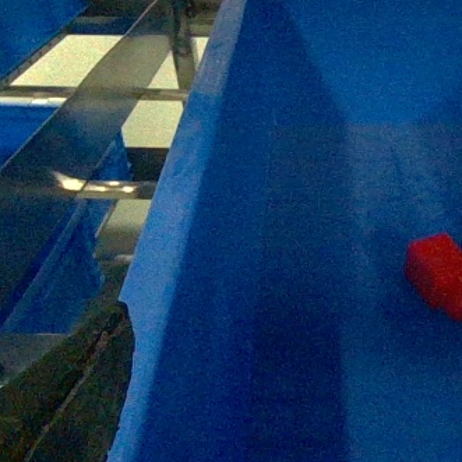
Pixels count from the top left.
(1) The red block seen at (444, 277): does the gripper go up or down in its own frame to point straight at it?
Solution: Down
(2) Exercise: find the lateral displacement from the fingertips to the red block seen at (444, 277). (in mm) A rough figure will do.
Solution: Right 72 mm
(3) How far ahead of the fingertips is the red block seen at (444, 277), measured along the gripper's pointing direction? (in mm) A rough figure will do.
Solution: 217 mm
